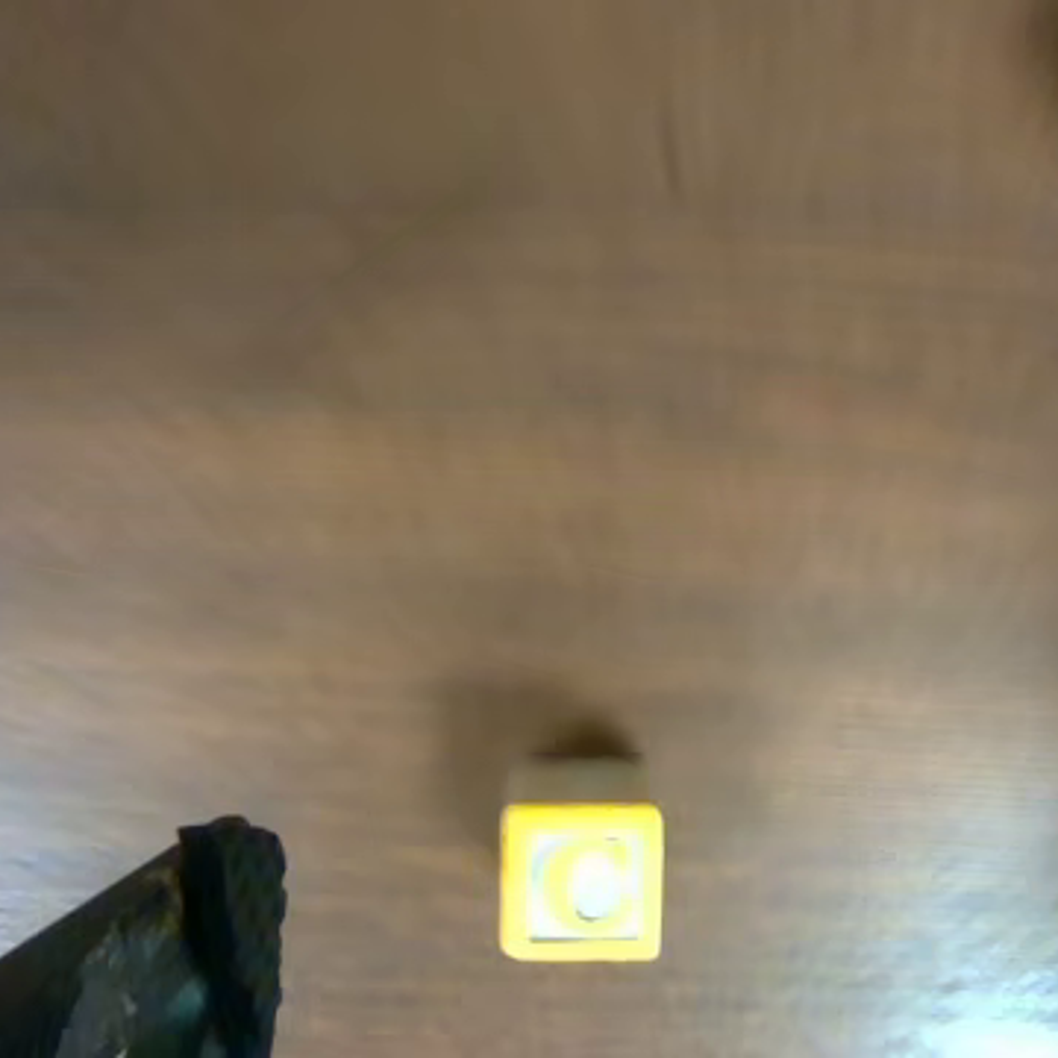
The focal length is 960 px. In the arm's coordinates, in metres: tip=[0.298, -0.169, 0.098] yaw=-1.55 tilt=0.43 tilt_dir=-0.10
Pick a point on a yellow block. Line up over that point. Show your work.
Yellow block: at (580, 850)
Going straight down, the gripper lands at: (617, 673)
Error right in the picture: about -0.008 m
Error up in the picture: about -0.028 m
Picture right, in the arm's axes = (cos(yaw), sin(yaw)) = (cos(-1.55), sin(-1.55)) = (0.021, -1.000)
Picture up, in the arm's axes = (-sin(yaw), cos(yaw)) = (1.000, 0.021)
Move = error right * picture right + error up * picture up = -0.008 * (0.021, -1.000) + (-0.028) * (1.000, 0.021) = (-0.028, 0.007) m
Target = tip + move = (0.298, -0.169) + (-0.028, 0.007) = (0.270, -0.162) m
Length of the move = sqrt((-0.028)^2 + 0.007^2) = 0.029 m
Lined up already (within 0.02 m)? 0.029 >= 0.02, so no
